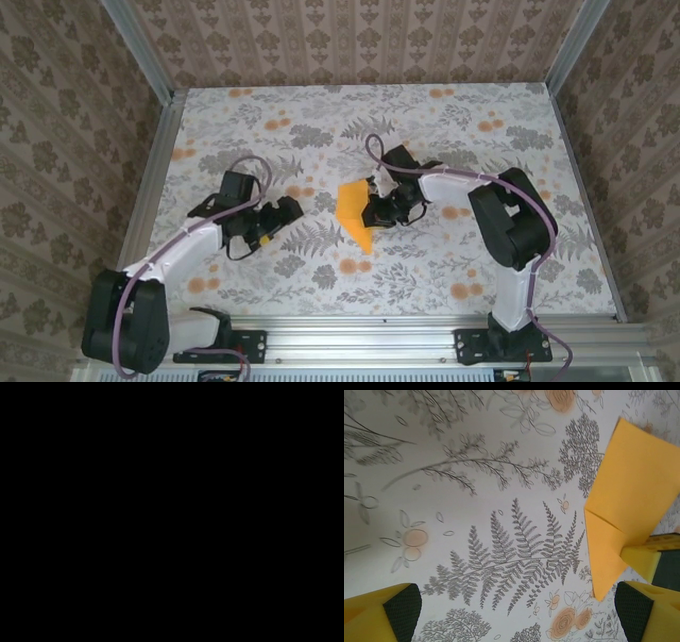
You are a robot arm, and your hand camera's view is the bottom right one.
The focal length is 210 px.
Q1. Which is more close to camera, the flowered table cover located at 501,548 or the spot at pixel 385,624?
A1. The spot at pixel 385,624

Q2. Which is closer to where the photo was taken from, the spot at pixel 552,583 or the spot at pixel 348,504?
A2. The spot at pixel 348,504

Q3. Given the spot at pixel 376,470 and the spot at pixel 549,520, return the one farther from the camera.
A3. The spot at pixel 549,520

Q4. Can you tell how far the spot at pixel 554,515 is from the camera in millimetres?
A4. 182 millimeters

Q5. Work out how far the spot at pixel 487,630 is from the camera's viewpoint. Use millimetres.
A5. 171 millimeters

